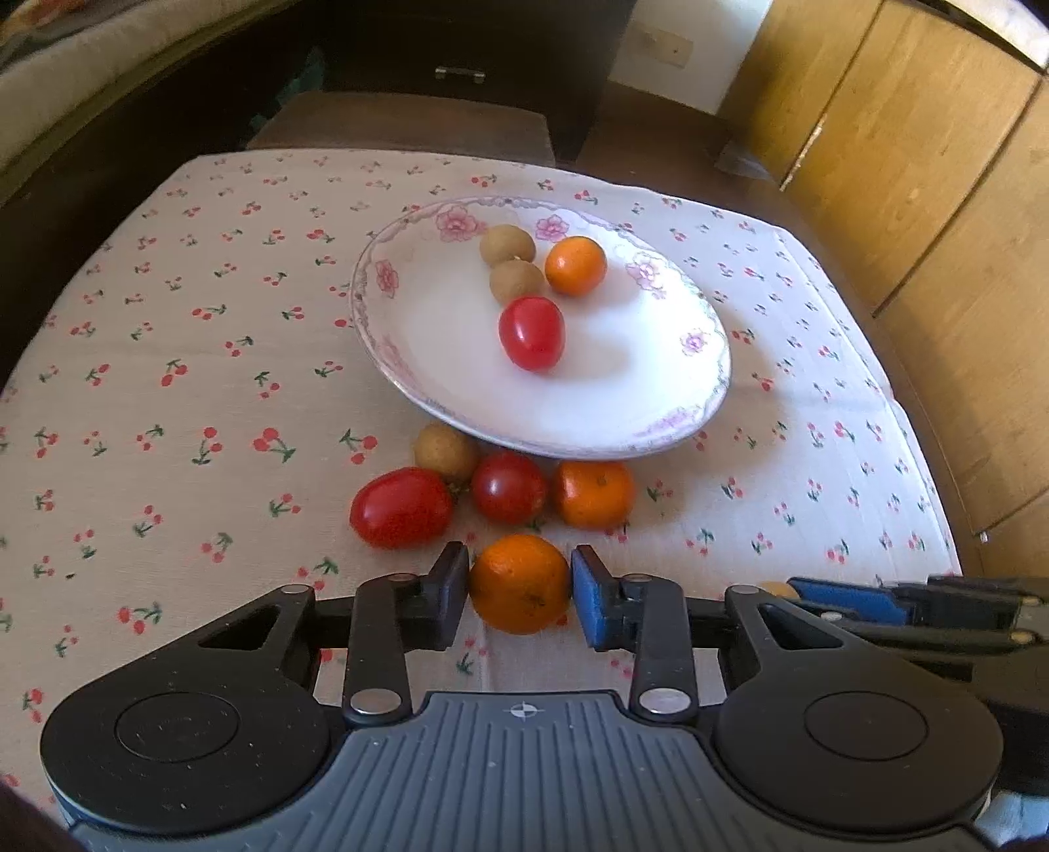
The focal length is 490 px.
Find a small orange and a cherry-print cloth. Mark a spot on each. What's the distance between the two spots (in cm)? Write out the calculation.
Small orange: at (518, 578), depth ≈ 13.3 cm
Cherry-print cloth: at (198, 412), depth ≈ 18.0 cm
Difference in the image plane ≈ 14.9 cm
Depth difference = 18.0 - 13.3 = 4.7 cm
Distance = √(difference in the image plane² + depth difference²) = √(14.9² + 4.7²) = 15.6 cm
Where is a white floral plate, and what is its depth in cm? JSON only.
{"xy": [639, 377], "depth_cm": 24.1}
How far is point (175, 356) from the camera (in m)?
0.191
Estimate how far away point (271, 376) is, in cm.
20.0
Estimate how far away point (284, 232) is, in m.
0.260
